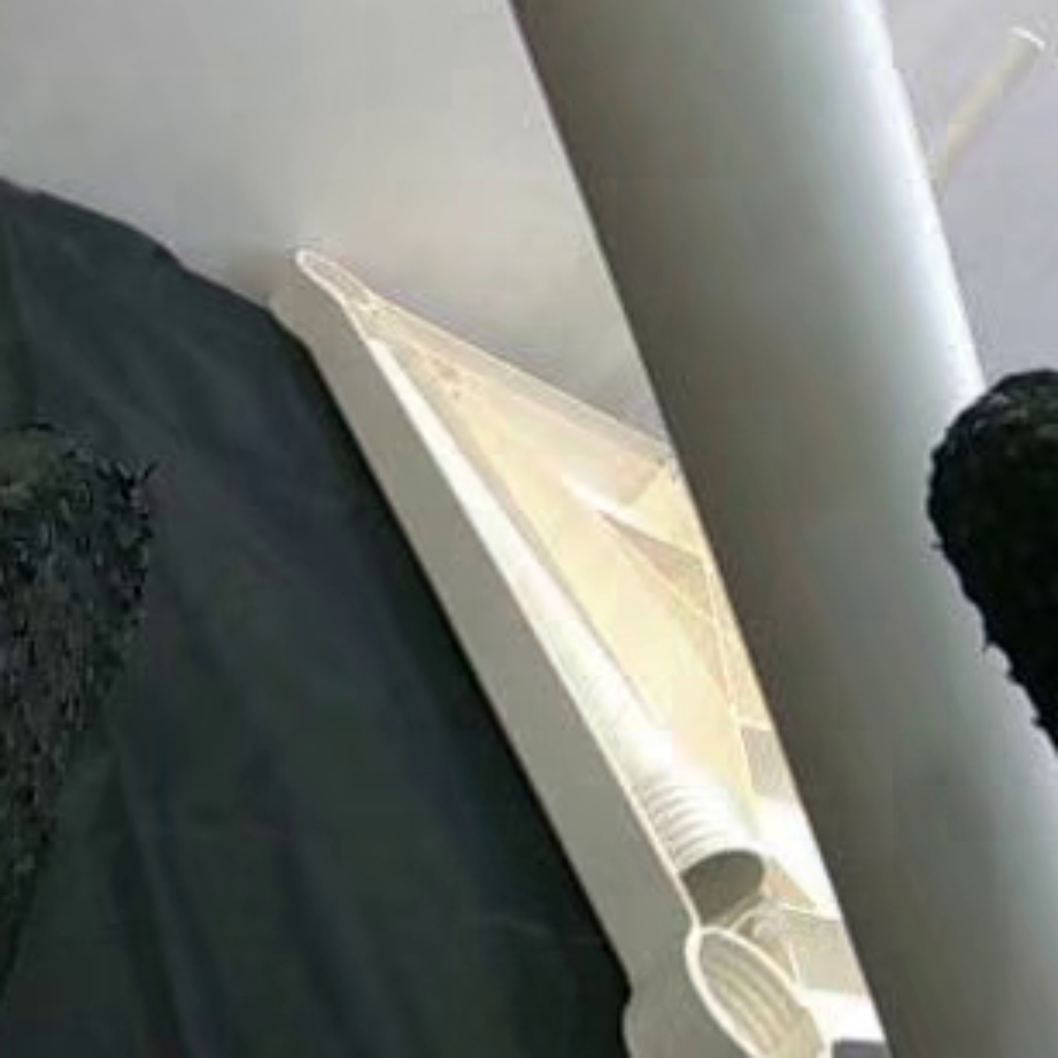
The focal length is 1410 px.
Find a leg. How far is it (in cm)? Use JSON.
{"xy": [728, 205], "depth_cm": 12.6}
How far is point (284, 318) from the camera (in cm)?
76.4
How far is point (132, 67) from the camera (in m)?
0.696
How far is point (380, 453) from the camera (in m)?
0.673
